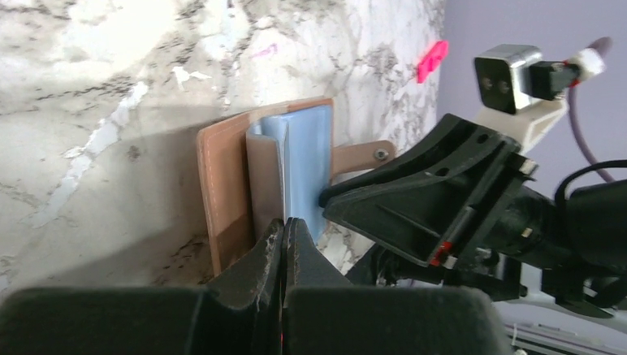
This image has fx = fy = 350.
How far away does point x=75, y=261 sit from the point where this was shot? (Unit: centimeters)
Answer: 11.3 centimeters.
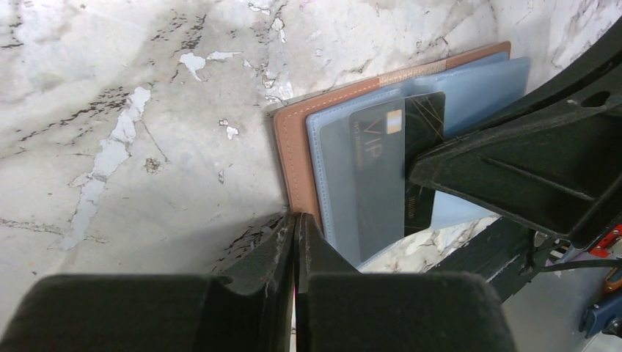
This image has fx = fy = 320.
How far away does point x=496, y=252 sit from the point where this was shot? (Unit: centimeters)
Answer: 29.0 centimeters.
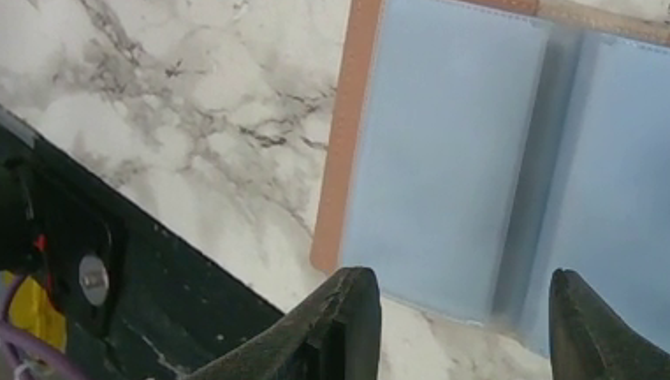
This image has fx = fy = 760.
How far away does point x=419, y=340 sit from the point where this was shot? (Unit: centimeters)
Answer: 27.4 centimeters.
